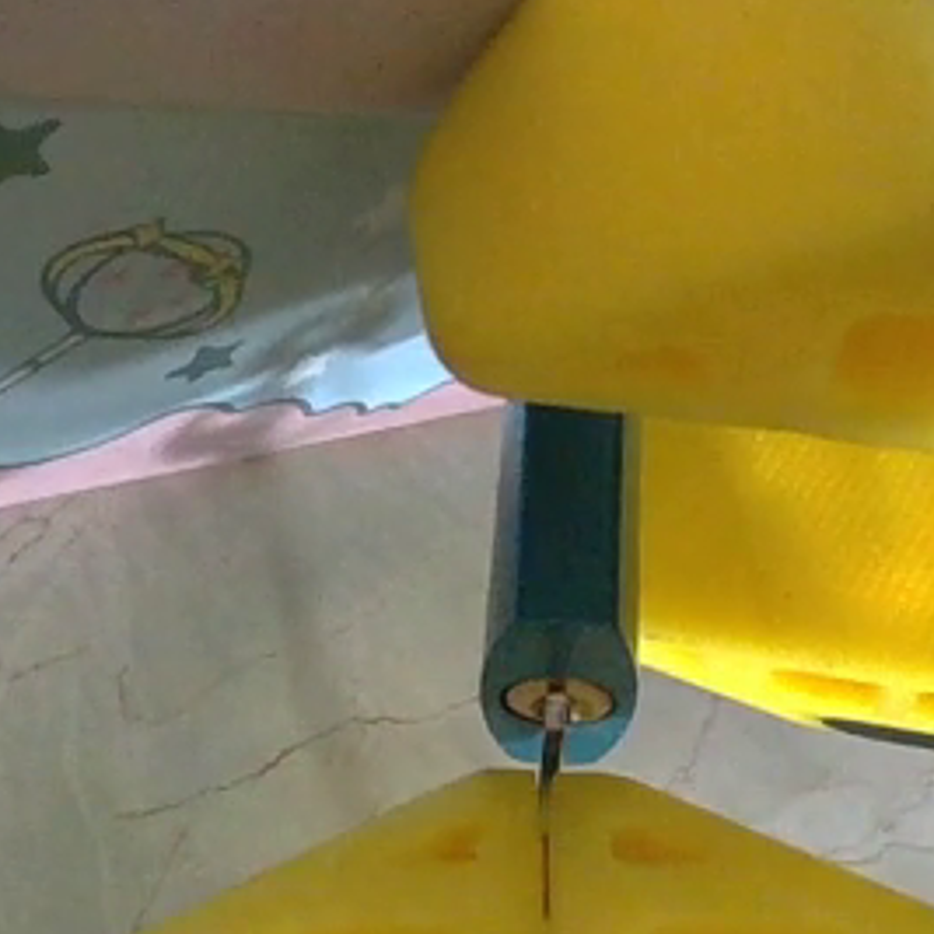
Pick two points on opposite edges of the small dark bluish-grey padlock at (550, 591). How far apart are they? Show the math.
Real size ≈ 1.0 cm
Edge pixels: (491, 591), (631, 591)
Size in the image = 631 - 491 = 140 px
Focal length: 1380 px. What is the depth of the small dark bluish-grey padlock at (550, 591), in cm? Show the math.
Distance from the camera = focal length × real size / size in the image = 1380 × 1.0 / 140 = 9.9 cm
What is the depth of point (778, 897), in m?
0.073
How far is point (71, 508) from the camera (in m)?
0.124
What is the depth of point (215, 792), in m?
0.119
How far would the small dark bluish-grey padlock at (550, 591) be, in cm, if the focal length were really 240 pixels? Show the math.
Distance from the camera = focal length × real size / size in the image = 240 × 1.0 / 140 = 1.7 cm
